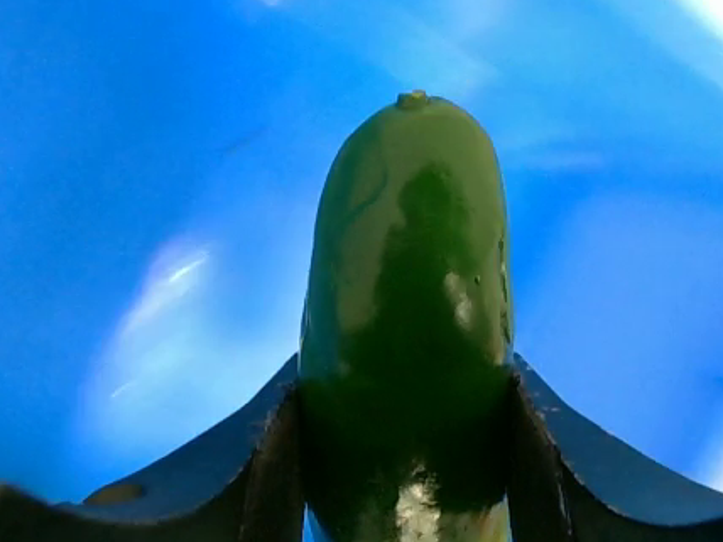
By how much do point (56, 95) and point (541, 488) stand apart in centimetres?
22.7

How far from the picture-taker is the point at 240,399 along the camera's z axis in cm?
30.0

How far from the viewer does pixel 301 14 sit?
270 millimetres

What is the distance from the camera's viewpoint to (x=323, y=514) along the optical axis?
0.128 metres

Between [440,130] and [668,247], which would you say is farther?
[668,247]

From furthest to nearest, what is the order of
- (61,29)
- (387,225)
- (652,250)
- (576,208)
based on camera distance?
(576,208), (652,250), (61,29), (387,225)

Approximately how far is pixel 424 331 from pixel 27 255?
7.78 inches

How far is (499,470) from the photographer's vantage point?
4.93 inches

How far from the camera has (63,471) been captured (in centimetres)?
27.9

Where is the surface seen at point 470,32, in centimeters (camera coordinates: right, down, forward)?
(4.7, -10.2, 27.9)

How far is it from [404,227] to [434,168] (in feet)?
0.039

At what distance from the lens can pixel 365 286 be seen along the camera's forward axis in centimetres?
11.2

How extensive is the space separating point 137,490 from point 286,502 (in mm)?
34

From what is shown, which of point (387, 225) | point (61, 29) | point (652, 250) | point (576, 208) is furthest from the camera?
point (576, 208)

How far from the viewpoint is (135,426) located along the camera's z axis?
0.287 meters

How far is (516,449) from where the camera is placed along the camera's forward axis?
0.118 m

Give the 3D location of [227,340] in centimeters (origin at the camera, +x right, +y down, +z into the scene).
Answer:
(-5.8, 3.0, 29.2)

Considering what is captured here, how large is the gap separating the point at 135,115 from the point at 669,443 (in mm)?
243

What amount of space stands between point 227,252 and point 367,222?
0.181 meters

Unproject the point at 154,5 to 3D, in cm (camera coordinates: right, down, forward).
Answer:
(-7.7, -10.0, 25.3)

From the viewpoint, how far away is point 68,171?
254 mm

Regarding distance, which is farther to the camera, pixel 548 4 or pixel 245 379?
pixel 245 379

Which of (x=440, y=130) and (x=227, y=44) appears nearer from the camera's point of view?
(x=440, y=130)
